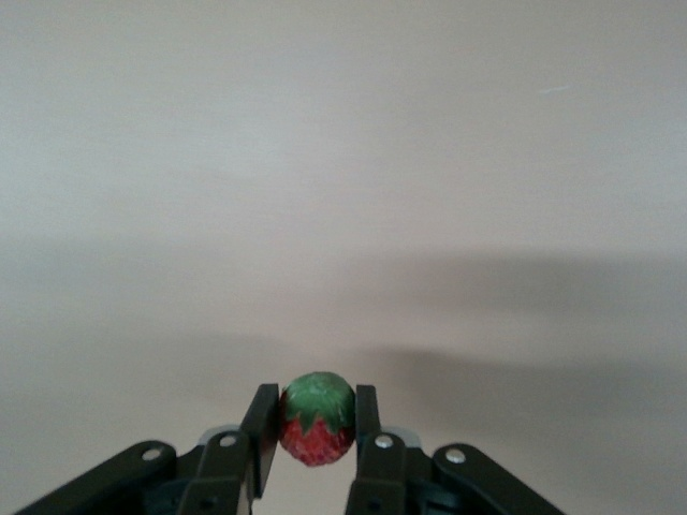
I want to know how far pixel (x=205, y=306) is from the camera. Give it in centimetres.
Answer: ~25.9 cm
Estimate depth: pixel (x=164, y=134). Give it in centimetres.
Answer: ~24.8 cm
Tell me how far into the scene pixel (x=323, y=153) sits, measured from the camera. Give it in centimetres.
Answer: ~23.4 cm
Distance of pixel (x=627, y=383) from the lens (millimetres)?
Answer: ~225 mm
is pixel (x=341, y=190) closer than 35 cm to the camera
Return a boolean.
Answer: true
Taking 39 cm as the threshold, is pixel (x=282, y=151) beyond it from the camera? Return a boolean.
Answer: false
